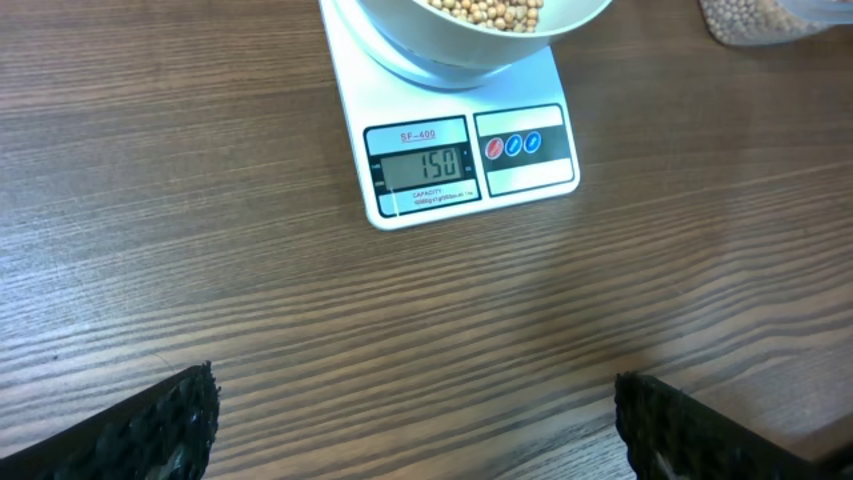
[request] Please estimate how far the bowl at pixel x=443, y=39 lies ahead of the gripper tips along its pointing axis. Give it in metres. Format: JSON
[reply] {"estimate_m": 0.159}
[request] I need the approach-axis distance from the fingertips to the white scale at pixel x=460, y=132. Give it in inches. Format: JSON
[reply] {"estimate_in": 8.1}
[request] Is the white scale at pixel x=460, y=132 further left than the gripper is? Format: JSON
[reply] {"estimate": false}
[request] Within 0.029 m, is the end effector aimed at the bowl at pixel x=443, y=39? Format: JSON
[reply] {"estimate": false}
